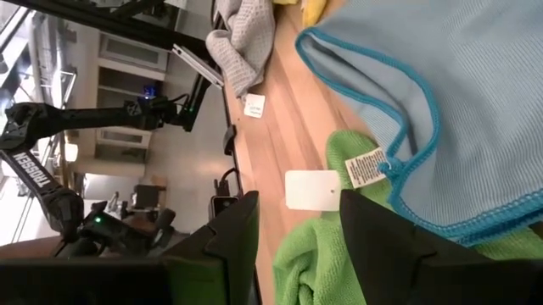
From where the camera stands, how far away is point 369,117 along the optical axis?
216mm

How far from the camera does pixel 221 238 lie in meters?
0.066

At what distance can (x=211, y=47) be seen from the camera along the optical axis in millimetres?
475

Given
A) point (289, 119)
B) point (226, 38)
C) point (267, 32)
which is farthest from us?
point (226, 38)

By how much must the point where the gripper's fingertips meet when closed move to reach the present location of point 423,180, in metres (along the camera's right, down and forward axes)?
(0.084, -0.002, 0.062)

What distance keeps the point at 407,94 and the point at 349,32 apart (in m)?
0.072

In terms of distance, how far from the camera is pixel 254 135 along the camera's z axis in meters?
0.435

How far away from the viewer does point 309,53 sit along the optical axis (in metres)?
0.237

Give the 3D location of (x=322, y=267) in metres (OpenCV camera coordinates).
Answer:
(0.038, 0.085, 0.205)

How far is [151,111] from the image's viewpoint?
2.527 feet

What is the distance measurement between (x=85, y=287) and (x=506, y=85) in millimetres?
198

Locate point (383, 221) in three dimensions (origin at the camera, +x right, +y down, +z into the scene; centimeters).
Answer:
(3.1, 1.9, 7.6)

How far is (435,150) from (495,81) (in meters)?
0.049

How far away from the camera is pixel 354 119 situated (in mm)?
249

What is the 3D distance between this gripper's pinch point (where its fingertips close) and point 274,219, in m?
0.252

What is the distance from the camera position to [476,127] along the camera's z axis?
0.157 meters

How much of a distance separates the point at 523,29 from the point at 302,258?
224 millimetres

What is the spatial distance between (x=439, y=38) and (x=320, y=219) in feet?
0.520

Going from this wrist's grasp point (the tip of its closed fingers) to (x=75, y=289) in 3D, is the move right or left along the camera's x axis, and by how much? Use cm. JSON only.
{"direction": "left", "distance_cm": 3.7}

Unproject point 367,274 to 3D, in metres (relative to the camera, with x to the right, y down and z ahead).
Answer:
(0.029, 0.036, 0.082)

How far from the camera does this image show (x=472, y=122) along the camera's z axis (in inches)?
6.28

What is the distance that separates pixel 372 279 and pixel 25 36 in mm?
5196

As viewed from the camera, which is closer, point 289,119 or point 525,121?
point 525,121

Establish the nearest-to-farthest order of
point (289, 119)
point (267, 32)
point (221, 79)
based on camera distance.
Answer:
1. point (289, 119)
2. point (267, 32)
3. point (221, 79)

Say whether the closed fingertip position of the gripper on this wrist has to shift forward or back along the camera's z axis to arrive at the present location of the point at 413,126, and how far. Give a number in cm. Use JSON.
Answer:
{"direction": "forward", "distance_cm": 7.4}

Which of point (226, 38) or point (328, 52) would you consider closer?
point (328, 52)
